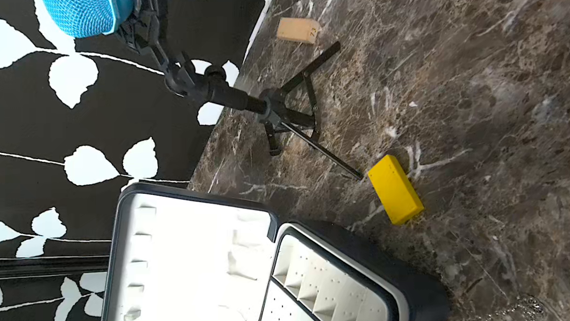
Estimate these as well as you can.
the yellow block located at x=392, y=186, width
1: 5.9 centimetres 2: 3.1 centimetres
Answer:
2
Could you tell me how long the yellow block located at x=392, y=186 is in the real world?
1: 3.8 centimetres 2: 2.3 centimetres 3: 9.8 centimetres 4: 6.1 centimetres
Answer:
4
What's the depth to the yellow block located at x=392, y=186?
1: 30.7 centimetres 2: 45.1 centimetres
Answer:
1
